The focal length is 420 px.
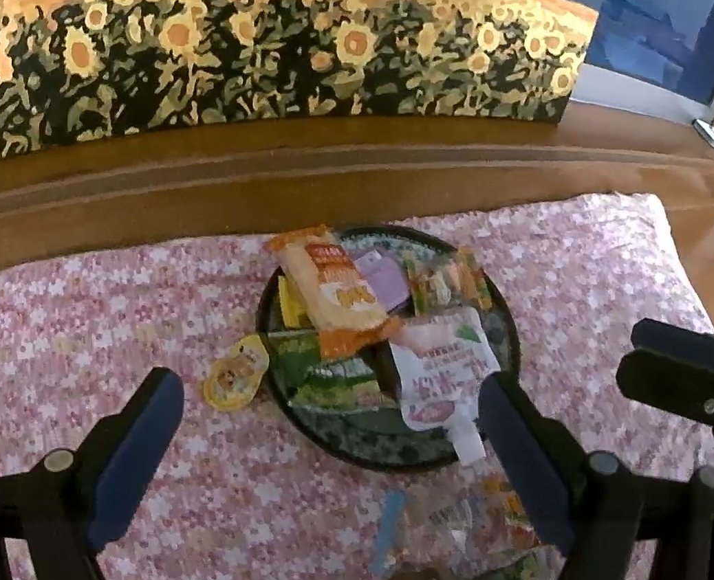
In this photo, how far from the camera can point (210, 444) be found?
21.7 centimetres

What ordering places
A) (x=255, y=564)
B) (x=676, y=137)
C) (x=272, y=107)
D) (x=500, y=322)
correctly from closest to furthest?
(x=255, y=564) < (x=272, y=107) < (x=500, y=322) < (x=676, y=137)

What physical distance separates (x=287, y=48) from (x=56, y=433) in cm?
27.7

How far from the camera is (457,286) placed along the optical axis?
286 mm

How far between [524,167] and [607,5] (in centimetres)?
23.1

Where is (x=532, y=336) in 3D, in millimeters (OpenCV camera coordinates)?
(135, 37, 303)

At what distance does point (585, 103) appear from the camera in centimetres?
40.5

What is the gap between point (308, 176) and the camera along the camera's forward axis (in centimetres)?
25.9

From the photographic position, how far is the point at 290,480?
216 millimetres

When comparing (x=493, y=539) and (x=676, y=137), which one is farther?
(x=676, y=137)

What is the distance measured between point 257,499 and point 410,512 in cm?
8.6

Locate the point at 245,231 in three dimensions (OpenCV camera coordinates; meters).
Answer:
(-0.076, -0.040, 0.278)

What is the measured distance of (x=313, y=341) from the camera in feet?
0.764

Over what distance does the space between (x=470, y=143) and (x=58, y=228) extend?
0.299 metres

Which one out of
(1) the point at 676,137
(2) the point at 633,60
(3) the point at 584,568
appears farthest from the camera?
(1) the point at 676,137

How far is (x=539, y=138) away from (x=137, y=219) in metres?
0.326

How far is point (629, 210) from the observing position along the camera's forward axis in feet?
1.256

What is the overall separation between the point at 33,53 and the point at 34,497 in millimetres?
246

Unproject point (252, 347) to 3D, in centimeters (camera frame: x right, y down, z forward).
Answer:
(-6.1, 3.4, 24.0)

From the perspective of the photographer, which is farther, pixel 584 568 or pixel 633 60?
pixel 633 60

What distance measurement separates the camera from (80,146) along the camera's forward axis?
223 millimetres

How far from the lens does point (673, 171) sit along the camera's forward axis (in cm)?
41.1

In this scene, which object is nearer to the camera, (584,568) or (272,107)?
(584,568)
